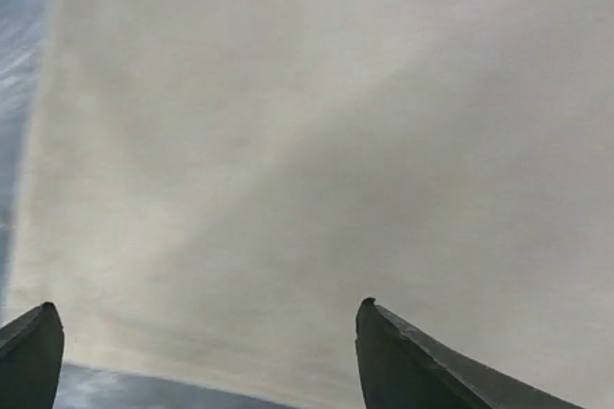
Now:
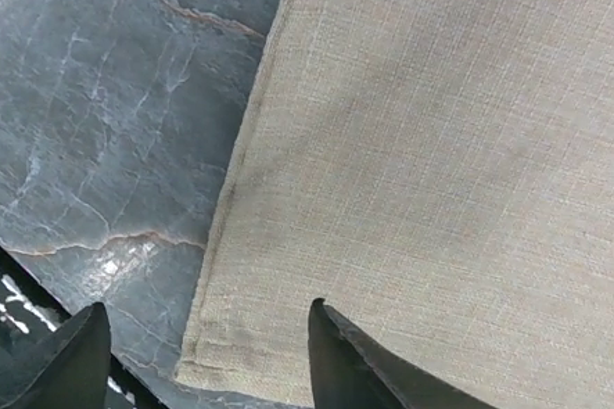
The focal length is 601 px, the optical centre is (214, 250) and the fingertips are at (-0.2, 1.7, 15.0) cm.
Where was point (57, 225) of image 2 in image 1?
out of view
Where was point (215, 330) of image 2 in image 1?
[25, 297]
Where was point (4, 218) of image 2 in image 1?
out of view
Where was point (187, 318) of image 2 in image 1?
[6, 289]
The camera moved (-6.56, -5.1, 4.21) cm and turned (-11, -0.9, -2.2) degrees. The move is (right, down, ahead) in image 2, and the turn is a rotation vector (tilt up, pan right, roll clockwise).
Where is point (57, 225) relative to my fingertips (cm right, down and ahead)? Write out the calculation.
Match in image 1: out of view, so can't triangulate
Depth by eye ≈ 17.3 cm
Right of the camera = (x − centre x) × depth ÷ focal length = (57 − 214) × 17.3 ÷ 601 = -4.5 cm
Down from the camera = (y − centre y) × depth ÷ focal length = (225 − 250) × 17.3 ÷ 601 = -0.7 cm
From the fingertips = (right, down, depth) − fingertips = (-4.5, -0.7, 17.3) − (-0.2, 1.7, 15.0) = (-4.3, -2.4, 2.3) cm
Would closing now pinch that exact spot? no
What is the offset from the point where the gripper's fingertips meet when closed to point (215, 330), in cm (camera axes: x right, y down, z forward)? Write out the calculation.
Match in image 1: (25, 297)
Lens distortion: small
Corrected for the turn = (25, 297) rotated by (11, 0.9, 2.2) degrees = (35, 174)
Disparity in x = 35 − 215 = -180 px
Pixels from centre = 35 − 214 = -179 px
Depth = (focal length × move right − pixels from centre × move ahead) ÷ disparity = (601 × (-6.56) − (-179) × 4.21) ÷ (-180) = (-3942.56 − (-753.59)) ÷ (-180) = -3188.97 ÷ (-180) = 17.7 cm
Right of the camera = (x − centre x) × depth ÷ focal length = (215 − 214) × 17.7 ÷ 601 = 0.0 cm
Down from the camera = (y − centre y) × depth ÷ focal length = (330 − 250) × 17.7 ÷ 601 = 2.4 cm
From the fingertips = (right, down, depth) − fingertips = (0.0, 2.4, 17.7) − (-0.2, 1.7, 15.0) = (0.2, 0.7, 2.7) cm
Would closing now pinch that exact spot? no
